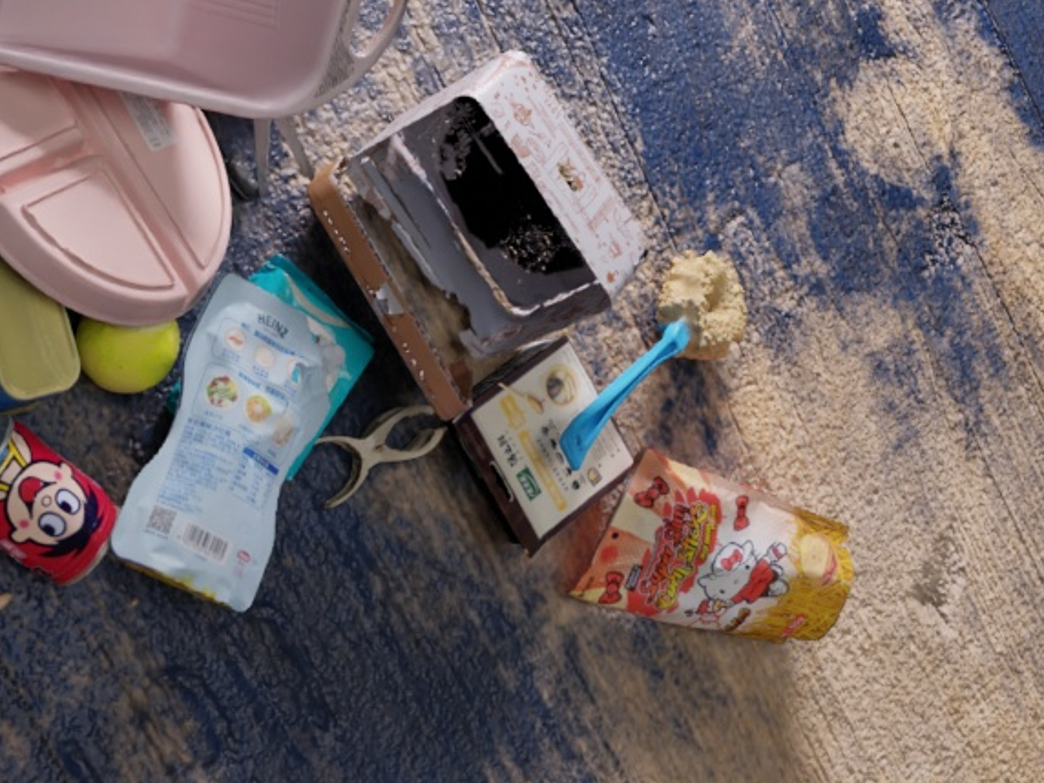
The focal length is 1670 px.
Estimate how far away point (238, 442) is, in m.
1.01
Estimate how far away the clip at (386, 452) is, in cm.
113.4
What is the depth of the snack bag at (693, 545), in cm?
121.6
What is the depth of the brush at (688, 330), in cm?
120.7
